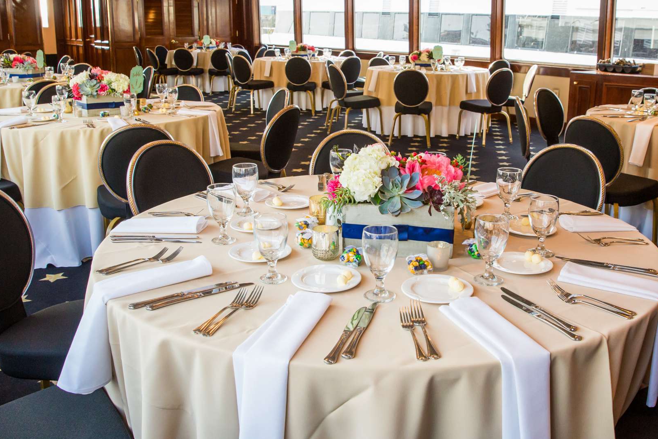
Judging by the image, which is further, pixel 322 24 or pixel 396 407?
pixel 322 24

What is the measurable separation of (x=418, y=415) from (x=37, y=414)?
1.05 m

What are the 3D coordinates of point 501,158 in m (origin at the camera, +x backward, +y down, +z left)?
(-7.76, -0.75, -2.15)

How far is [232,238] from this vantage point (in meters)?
2.21

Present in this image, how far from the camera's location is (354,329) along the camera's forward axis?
1550 millimetres

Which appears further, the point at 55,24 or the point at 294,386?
the point at 55,24

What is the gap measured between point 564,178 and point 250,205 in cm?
162

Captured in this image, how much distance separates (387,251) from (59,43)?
20474 mm

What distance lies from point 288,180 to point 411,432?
5.71 feet

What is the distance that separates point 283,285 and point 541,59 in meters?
10.2

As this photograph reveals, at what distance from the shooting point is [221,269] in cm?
196

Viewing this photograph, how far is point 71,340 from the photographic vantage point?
6.92ft

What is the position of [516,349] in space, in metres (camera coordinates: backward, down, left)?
(-1.42, 0.29, -0.42)

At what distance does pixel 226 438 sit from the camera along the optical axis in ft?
5.10

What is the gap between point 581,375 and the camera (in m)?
1.50

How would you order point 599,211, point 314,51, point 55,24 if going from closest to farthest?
point 599,211, point 314,51, point 55,24

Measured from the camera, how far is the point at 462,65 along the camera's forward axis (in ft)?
32.2

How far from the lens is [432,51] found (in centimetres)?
934

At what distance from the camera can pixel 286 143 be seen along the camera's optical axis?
459 cm

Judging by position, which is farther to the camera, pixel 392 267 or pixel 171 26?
pixel 171 26

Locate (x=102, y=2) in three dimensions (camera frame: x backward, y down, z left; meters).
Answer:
(-16.73, -5.68, 5.91)

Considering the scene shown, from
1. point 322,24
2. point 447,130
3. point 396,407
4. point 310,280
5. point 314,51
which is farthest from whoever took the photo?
point 322,24

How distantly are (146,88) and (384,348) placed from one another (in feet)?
26.3
